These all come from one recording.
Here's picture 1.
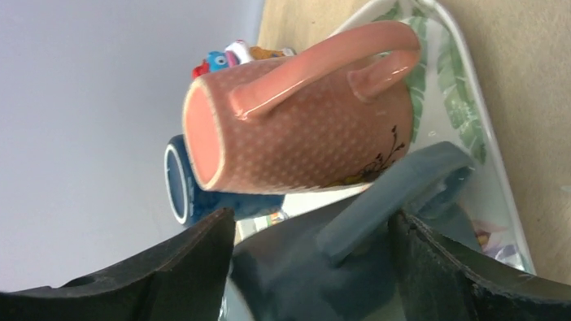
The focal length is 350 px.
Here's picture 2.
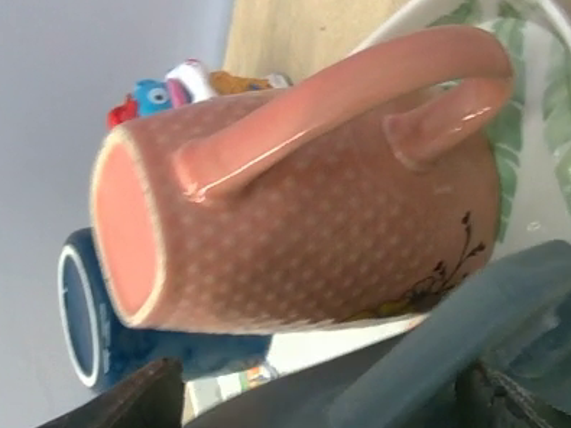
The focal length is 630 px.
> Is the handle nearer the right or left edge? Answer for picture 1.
right
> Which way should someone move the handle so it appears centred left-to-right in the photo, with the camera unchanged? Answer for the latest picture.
left
